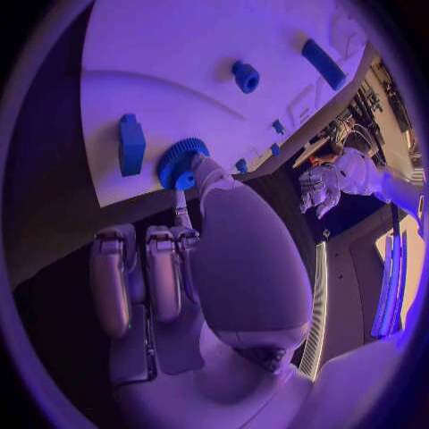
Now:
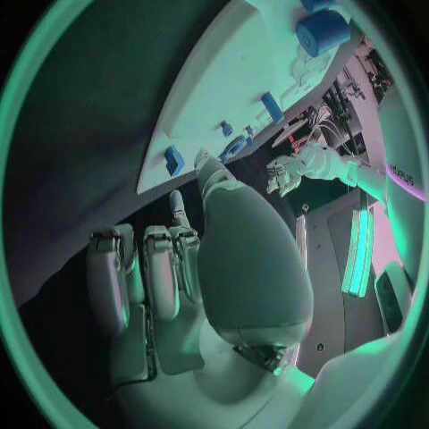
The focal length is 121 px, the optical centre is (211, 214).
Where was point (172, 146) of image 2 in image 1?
[134, 113]
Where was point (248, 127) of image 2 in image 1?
[275, 122]
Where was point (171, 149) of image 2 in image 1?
[128, 119]
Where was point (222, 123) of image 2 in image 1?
[237, 66]
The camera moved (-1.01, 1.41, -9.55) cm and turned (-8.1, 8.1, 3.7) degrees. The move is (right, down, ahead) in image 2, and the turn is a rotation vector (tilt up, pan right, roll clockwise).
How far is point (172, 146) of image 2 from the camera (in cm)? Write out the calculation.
Match in image 1: (134, 113)
Lens distortion: too large to triangulate
Depth ≈ 13.7 cm
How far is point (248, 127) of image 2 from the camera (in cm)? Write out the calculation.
Match in image 1: (275, 122)
Lens distortion: too large to triangulate
Depth ≈ 24.7 cm
